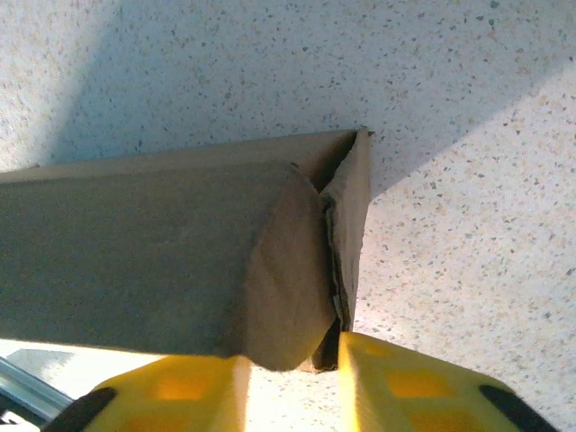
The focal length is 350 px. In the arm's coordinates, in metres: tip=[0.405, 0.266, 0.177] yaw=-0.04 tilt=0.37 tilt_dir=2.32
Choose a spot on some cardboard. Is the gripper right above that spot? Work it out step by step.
Cardboard: at (217, 249)
Where the gripper would land: (355, 223)
Offset right in the picture ≈ -0.015 m
Offset up in the picture ≈ 0.029 m, after correcting for the viewing angle (in raw pixels, the point is below the landing spot)
Picture right, in the arm's axes = (cos(yaw), sin(yaw)) = (cos(-0.04), sin(-0.04)) = (0.999, -0.040)
Picture up, in the arm's axes = (-sin(yaw), cos(yaw)) = (0.040, 0.999)
Move = offset right × picture right + offset up × picture up = -0.015 × (0.999, -0.040) + 0.029 × (0.040, 0.999) = (-0.014, 0.030) m
New position = tip + move = (0.405, 0.266) + (-0.014, 0.030) = (0.391, 0.296) m
Length of the move = √((-0.014)² + 0.030²) = 0.033 m
Lined up (within 0.02 m)? 0.033 ≥ 0.02, so no
